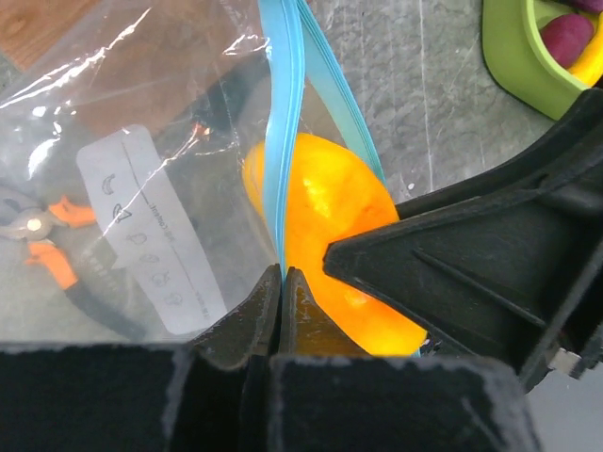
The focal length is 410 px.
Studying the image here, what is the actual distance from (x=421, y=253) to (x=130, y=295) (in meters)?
0.222

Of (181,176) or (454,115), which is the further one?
(454,115)

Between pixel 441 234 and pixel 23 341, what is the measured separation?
0.880 ft

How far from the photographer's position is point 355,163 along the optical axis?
168 millimetres

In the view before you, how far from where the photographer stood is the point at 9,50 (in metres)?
0.263

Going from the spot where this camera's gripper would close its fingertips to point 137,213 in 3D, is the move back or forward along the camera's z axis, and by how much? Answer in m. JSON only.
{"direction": "forward", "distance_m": 0.142}

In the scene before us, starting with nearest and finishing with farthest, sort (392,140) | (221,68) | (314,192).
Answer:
(314,192), (221,68), (392,140)

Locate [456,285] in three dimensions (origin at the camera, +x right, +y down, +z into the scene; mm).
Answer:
(56, 22, 146)

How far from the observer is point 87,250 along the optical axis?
281 millimetres

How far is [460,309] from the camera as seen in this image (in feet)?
0.484

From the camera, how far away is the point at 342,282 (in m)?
0.163

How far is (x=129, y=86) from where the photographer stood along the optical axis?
29.2cm

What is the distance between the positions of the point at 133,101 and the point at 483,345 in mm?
272

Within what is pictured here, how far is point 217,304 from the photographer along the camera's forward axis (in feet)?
1.017

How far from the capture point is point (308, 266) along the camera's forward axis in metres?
0.168

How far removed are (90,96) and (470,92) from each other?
0.377 metres

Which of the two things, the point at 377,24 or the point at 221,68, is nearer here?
the point at 221,68

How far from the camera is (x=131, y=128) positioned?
292 mm

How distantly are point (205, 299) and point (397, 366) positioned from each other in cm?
28.6

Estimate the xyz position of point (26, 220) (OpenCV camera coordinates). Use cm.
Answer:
(-17.6, -0.3, 26.0)

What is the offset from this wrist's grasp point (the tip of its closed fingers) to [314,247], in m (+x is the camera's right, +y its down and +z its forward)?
(0.010, -0.010, 0.017)

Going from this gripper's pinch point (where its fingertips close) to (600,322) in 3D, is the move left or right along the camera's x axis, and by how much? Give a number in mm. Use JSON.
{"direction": "right", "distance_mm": 101}

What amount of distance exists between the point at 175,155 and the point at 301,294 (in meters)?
0.232

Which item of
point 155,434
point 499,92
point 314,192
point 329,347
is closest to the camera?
point 155,434

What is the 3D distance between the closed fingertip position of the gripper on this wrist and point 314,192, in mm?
36

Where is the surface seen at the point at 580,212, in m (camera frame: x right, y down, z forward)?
(0.085, -0.004, 0.122)
